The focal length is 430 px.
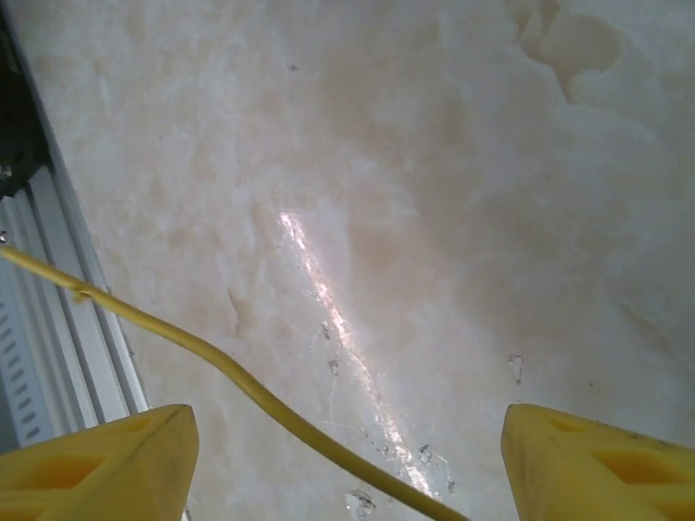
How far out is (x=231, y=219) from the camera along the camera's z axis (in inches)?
9.07

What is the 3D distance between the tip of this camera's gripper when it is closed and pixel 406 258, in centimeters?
10.6

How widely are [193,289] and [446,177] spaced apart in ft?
0.490

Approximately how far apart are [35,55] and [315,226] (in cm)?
27.7

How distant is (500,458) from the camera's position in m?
0.169

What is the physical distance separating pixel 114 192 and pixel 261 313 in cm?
13.6

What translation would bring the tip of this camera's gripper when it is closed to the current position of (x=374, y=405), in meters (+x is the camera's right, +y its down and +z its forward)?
(0.011, 0.028, 0.099)

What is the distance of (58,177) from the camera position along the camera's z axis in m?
0.298

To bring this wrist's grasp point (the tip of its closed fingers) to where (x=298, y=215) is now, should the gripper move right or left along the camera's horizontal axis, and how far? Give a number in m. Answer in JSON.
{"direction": "left", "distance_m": 0.025}

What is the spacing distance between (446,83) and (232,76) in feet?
0.396

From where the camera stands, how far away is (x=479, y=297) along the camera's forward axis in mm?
175

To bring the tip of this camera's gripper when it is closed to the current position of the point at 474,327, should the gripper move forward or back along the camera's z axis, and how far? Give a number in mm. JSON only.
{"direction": "forward", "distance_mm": 83}

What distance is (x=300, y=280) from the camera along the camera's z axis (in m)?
0.211

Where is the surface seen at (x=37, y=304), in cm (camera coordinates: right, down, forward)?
(-21.9, 2.8, 29.8)

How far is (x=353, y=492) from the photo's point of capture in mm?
194

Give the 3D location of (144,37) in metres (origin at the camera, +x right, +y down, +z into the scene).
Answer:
(-0.128, -0.144, 0.266)

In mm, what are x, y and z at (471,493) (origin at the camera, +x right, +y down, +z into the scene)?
(51, 93, 173)

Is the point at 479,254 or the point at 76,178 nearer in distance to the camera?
the point at 479,254

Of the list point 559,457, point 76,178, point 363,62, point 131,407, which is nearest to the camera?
point 559,457

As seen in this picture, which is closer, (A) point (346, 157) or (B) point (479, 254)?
(B) point (479, 254)

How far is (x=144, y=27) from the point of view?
267 mm

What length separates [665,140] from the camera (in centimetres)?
15.1

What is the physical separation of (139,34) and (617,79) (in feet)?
0.884

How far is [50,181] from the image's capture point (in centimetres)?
30.1

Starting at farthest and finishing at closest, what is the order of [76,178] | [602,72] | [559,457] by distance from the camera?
[76,178] > [602,72] > [559,457]

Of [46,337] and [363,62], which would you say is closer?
[363,62]

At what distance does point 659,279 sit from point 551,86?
3.30 inches
